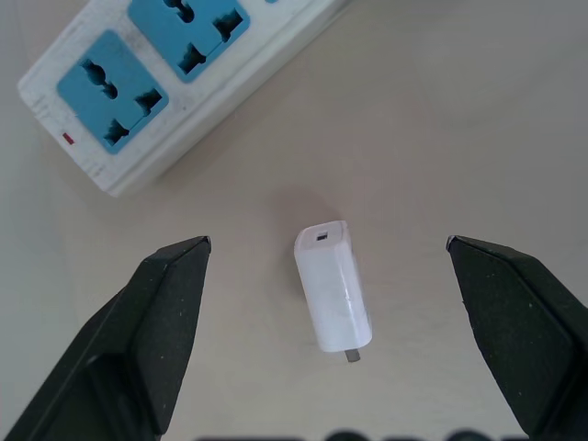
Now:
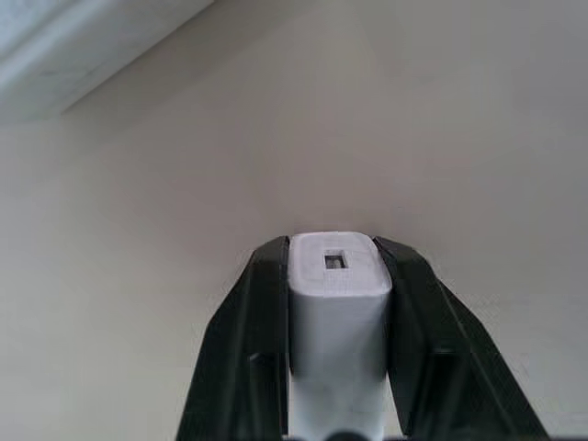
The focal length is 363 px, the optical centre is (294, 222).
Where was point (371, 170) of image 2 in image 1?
[335, 174]
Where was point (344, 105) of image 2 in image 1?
[313, 138]
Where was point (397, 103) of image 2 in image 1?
[343, 133]
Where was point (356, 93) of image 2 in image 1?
[319, 130]
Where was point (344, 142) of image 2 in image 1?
[316, 160]
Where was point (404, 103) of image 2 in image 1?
[347, 132]
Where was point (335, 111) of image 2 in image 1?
[309, 142]
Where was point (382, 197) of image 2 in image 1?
[344, 188]
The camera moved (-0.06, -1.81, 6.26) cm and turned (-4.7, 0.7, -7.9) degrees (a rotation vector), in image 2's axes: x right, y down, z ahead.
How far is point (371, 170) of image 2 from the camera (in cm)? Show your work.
In image 1: (335, 174)
Lens distortion: small
Corrected for the turn = (335, 174) rotated by (4.7, -0.7, 7.9) degrees = (339, 149)
Parallax in x = 339 − 371 = -32 px
Pixels from centre = 339 − 294 = 45 px
Depth = (focal length × move right − pixels from centre × move ahead) / parallax = (363 × (-0.06) − 45 × 6.26) / (-32) = (-21.78 − 281.7) / (-32) = -303.48 / (-32) = 9.5 cm
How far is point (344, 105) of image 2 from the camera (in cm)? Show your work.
In image 1: (313, 138)
Lens distortion: small
Corrected for the turn = (313, 138) rotated by (4.7, -0.7, 7.9) degrees = (323, 109)
Parallax in x = 323 − 344 = -21 px
Pixels from centre = 323 − 294 = 29 px
Depth = (focal length × move right − pixels from centre × move ahead) / parallax = (363 × (-0.06) − 29 × 6.26) / (-21) = (-21.78 − 181.54) / (-21) = -203.32 / (-21) = 9.7 cm
